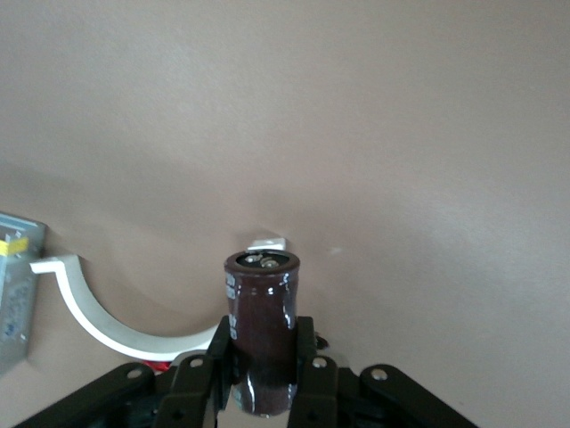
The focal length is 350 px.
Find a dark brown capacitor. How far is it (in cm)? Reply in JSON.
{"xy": [260, 304], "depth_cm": 12.5}
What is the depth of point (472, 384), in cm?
30.5
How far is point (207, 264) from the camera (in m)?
0.288
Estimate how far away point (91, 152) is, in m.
0.272
